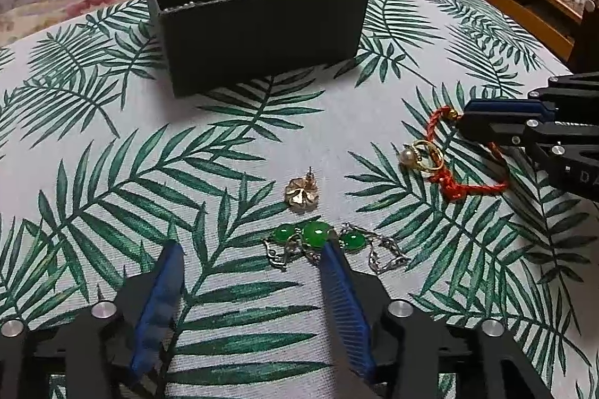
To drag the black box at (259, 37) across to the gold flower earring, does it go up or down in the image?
Down.
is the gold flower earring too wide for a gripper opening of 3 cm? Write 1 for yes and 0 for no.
0
